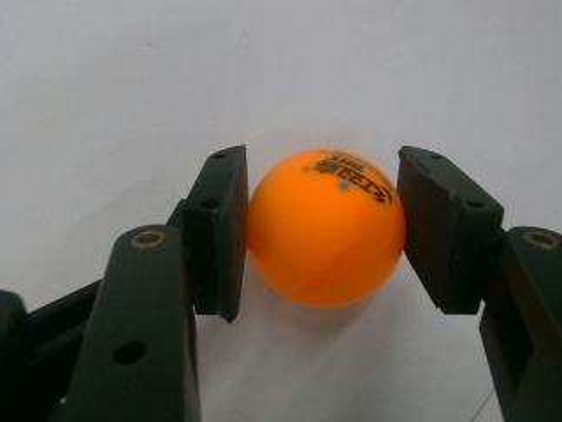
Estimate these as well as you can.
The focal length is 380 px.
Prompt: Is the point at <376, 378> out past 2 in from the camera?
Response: Yes

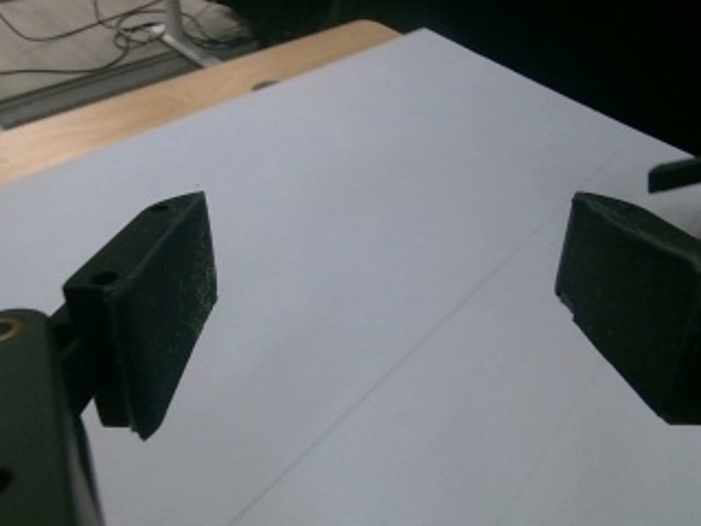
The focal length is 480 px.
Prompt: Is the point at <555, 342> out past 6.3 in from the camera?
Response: Yes

